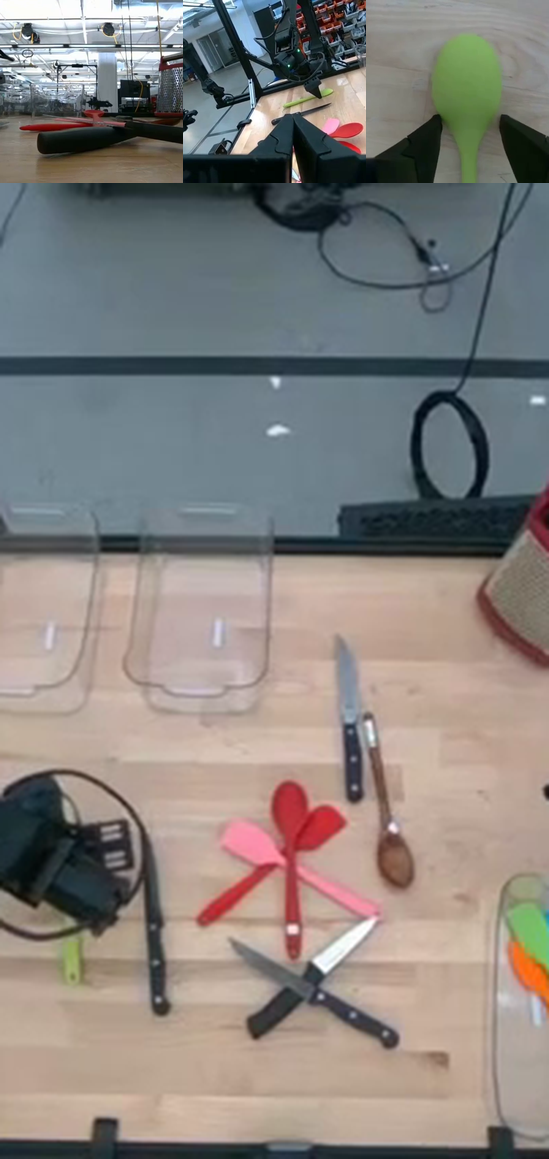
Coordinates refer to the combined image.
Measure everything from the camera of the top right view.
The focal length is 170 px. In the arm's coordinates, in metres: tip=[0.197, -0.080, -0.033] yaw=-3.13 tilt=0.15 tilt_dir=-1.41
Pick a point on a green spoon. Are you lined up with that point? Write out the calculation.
Green spoon: at (466, 96)
Where the gripper would land: (469, 122)
Offset right in the picture ≈ -0.003 m
Offset up in the picture ≈ 0.021 m
Picture right, in the arm's axes = (cos(yaw), sin(yaw)) = (cos(-3.13), sin(-3.13)) = (-1.000, -0.012)
Picture up, in the arm's axes = (-sin(yaw), cos(yaw)) = (0.012, -1.000)
Move = offset right × picture right + offset up × picture up = -0.003 × (-1.000, -0.012) + 0.021 × (0.012, -1.000) = (0.003, -0.021) m
Target = tip + move = (0.197, -0.080) + (0.003, -0.021) = (0.200, -0.101) m
Length of the move = √(0.003² + (-0.021)²) = 0.021 m
Lined up (within 0.02 m)? 0.021 ≥ 0.02, so no
